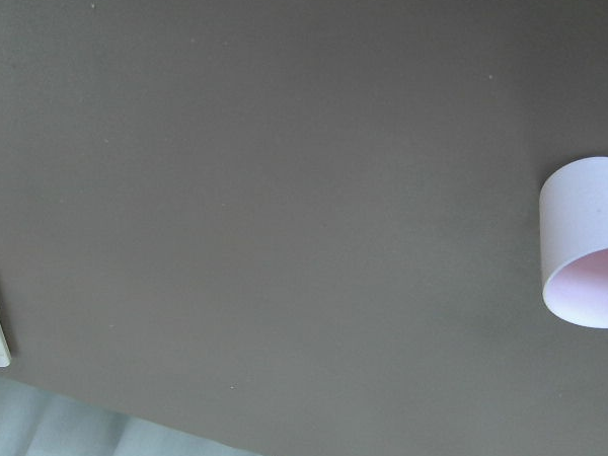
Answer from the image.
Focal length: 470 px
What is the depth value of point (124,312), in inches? approx. 20.9 inches
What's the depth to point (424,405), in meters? approx. 0.579 meters
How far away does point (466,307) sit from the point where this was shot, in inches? approx. 16.6 inches
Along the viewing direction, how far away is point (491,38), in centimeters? approx. 24.9 centimeters
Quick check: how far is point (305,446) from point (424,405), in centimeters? approx. 26.7 centimeters
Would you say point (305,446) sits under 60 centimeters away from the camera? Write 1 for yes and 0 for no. 0
